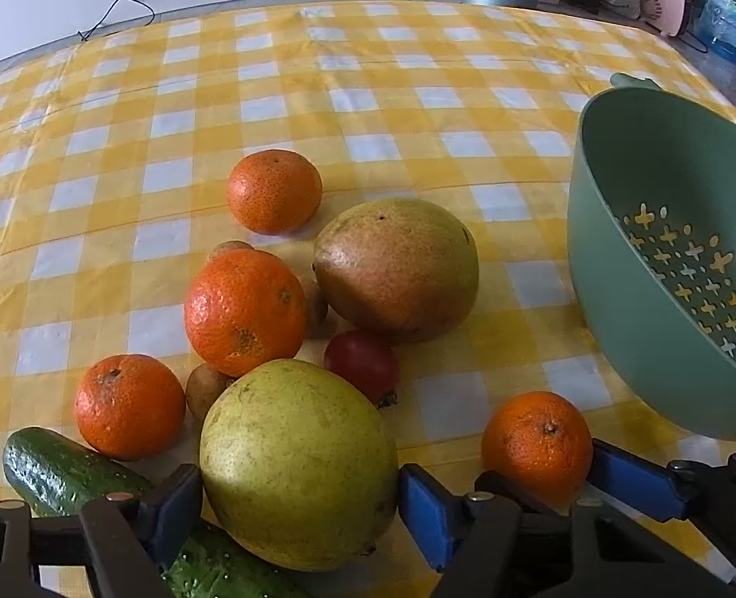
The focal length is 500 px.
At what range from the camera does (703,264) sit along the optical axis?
0.274 metres

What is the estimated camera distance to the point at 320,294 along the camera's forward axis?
21.1cm

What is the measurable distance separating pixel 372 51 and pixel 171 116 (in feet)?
0.566

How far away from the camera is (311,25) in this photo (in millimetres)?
406

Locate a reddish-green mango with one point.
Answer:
[396, 268]

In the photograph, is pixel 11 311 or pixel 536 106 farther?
pixel 536 106

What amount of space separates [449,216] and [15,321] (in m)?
0.222

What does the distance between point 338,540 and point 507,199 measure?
22.1 cm

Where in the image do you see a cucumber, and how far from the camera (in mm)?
(75, 479), 145 mm

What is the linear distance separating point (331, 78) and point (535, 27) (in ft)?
0.850

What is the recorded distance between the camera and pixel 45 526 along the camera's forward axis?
7.8 centimetres

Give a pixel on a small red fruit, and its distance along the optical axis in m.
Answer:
[361, 361], 0.194 m

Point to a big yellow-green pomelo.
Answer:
[299,462]

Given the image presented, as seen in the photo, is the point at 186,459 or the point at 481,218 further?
the point at 481,218

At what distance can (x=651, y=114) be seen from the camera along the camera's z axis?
0.239 m

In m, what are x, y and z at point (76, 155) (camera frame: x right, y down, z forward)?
(-0.197, -0.106, 0.293)

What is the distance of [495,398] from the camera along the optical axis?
21.2 cm

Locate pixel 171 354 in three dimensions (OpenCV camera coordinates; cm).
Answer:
(-8.9, 2.4, 21.3)

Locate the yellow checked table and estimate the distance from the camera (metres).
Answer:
(35, 191), 0.273 metres

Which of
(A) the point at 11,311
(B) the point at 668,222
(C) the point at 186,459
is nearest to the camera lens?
(C) the point at 186,459

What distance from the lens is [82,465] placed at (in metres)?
0.151

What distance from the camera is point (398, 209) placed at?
0.192 metres
